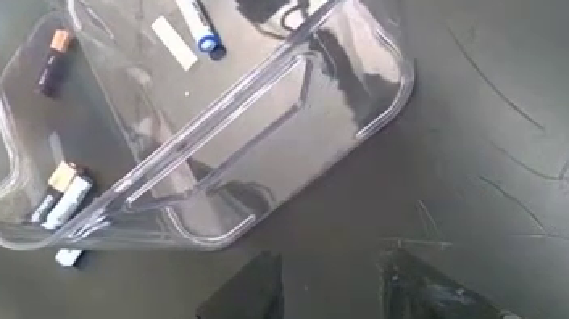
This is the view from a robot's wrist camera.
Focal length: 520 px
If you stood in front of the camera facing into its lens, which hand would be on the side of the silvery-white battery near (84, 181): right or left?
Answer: right
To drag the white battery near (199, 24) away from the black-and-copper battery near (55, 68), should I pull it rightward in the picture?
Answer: yes
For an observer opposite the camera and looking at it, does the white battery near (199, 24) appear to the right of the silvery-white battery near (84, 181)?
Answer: no
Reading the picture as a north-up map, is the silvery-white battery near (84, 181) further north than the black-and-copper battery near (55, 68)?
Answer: no
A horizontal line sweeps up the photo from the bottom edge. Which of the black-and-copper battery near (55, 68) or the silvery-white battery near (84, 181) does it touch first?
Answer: the silvery-white battery
